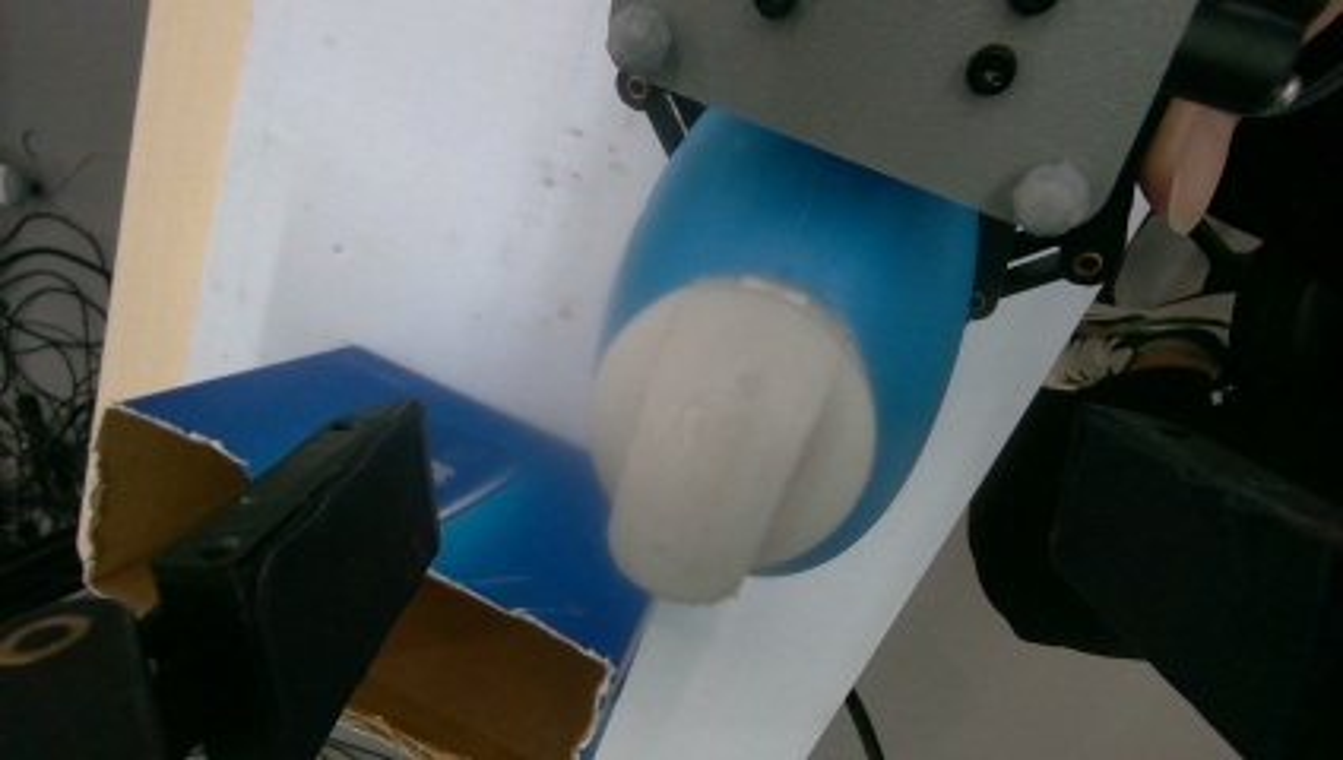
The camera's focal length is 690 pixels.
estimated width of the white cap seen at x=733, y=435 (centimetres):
2.7
